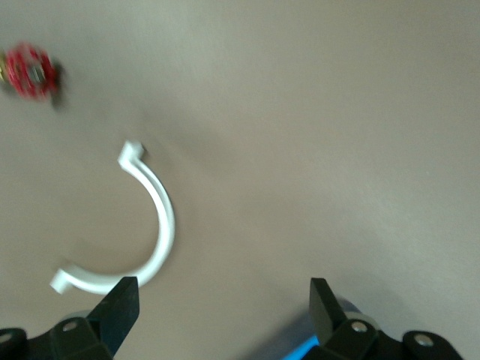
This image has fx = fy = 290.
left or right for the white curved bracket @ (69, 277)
left
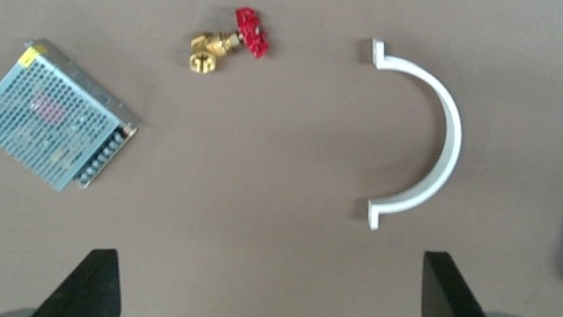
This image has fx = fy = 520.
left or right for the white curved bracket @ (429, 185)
right
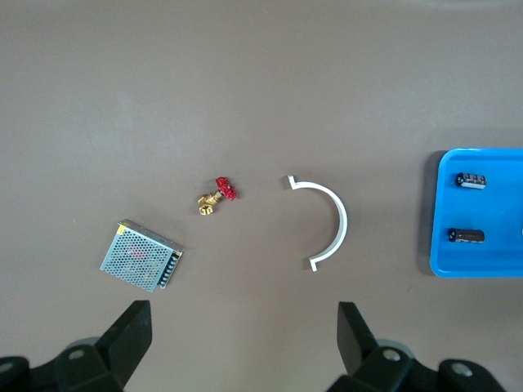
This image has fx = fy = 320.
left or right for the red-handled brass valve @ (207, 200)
left
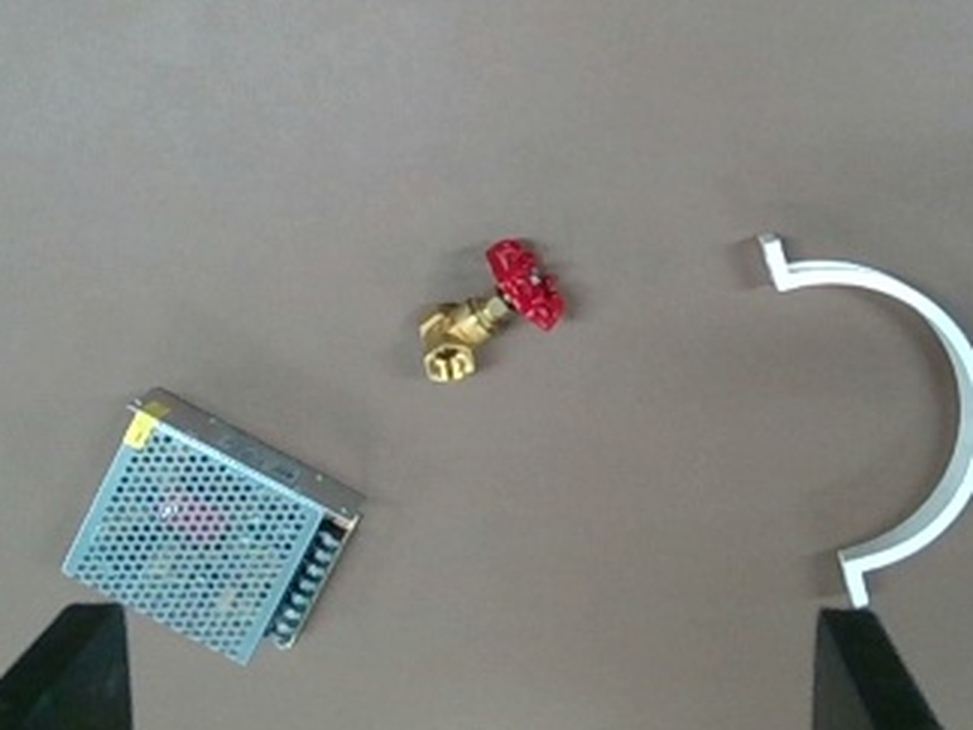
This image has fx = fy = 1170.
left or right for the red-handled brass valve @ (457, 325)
left
